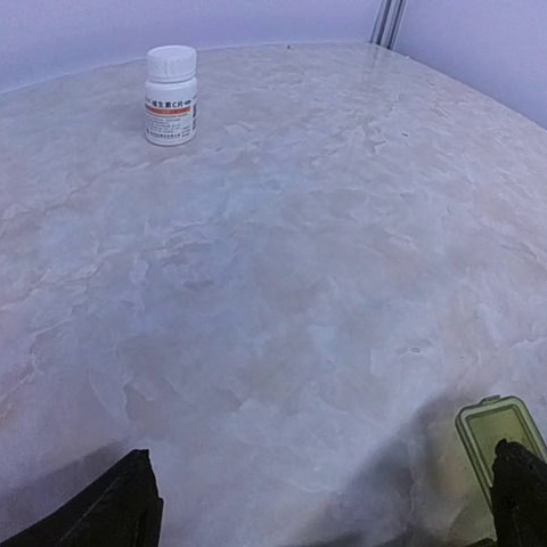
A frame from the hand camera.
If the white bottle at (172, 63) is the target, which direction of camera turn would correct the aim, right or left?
left

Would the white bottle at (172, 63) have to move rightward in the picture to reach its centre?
yes

